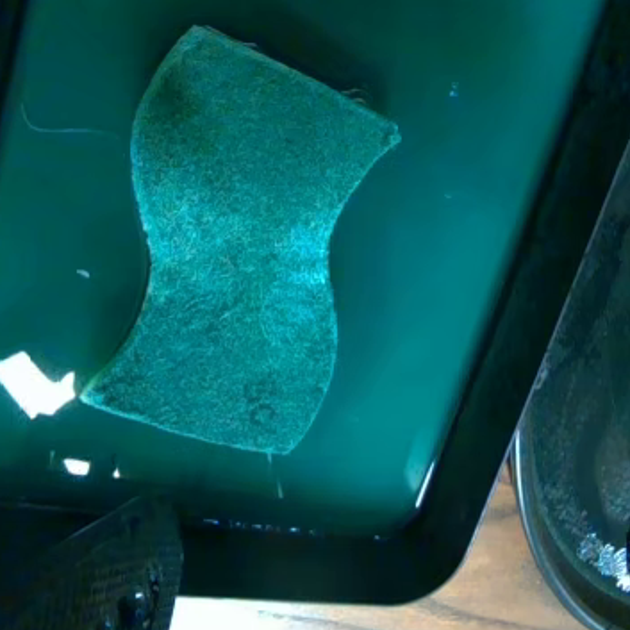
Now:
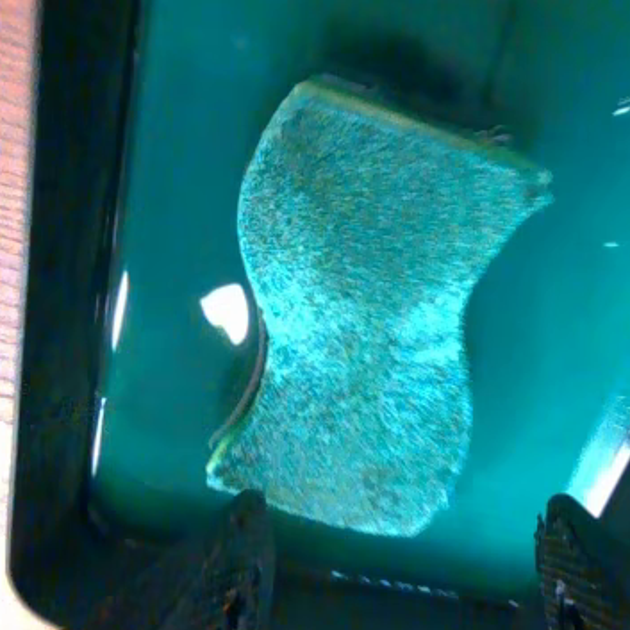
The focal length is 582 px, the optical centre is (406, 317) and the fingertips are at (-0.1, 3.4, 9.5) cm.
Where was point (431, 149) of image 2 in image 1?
[309, 86]
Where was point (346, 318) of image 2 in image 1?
[232, 232]
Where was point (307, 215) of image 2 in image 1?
[201, 135]
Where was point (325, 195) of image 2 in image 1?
[219, 118]
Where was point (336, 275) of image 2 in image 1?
[225, 192]
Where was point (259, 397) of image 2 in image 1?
[142, 318]
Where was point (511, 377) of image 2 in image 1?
[368, 313]
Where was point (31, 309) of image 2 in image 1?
out of view
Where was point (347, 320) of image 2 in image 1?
[233, 234]
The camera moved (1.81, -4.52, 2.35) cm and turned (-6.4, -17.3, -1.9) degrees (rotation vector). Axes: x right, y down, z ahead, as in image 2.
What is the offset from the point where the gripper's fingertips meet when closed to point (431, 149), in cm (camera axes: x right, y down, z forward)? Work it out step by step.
Match in image 1: (309, 86)
Lens distortion: small
With the camera's turn undone = (309, 86) rotated by (6.4, 17.3, 1.9) degrees = (495, 7)
Shift in y = 7 - 149 = -142 px
Pixels from centre = 7 - 317 = -310 px
Depth = (focal length * move down - pixels from centre * move ahead) / shift = (582 * (-4.52) - (-310) * 2.35) / (-142) = (-2630.64 - (-728.5)) / (-142) = -1902.14 / (-142) = 13.4 cm
Right of the camera = (x - centre x) * depth / focal length = (431 - 406) * 13.4 / 582 = 0.6 cm
Down from the camera = (y - centre y) * depth / focal length = (149 - 317) * 13.4 / 582 = -3.9 cm
Offset = (right, down, depth) - fingertips = (0.6, -3.9, 13.4) - (-0.1, 3.4, 9.5) = (0.7, -7.3, 3.9) cm
Would the fingertips close on that exact spot? no
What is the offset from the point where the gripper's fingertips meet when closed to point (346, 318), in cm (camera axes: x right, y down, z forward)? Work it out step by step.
Match in image 1: (232, 232)
Lens distortion: small
With the camera's turn undone = (232, 232) rotated by (6.4, 17.3, 1.9) degrees = (415, 166)
Shift in y = 166 - 318 = -152 px
Pixels from centre = 166 - 317 = -151 px
Depth = (focal length * move down - pixels from centre * move ahead) / shift = (582 * (-4.52) - (-151) * 2.35) / (-152) = (-2630.64 - (-354.85)) / (-152) = -2275.79 / (-152) = 15.0 cm
Right of the camera = (x - centre x) * depth / focal length = (346 - 406) * 15.0 / 582 = -1.5 cm
Down from the camera = (y - centre y) * depth / focal length = (318 - 317) * 15.0 / 582 = 0.0 cm
Offset = (right, down, depth) - fingertips = (-1.5, 0.0, 15.0) - (-0.1, 3.4, 9.5) = (-1.4, -3.4, 5.5) cm
Would the fingertips close on that exact spot? no
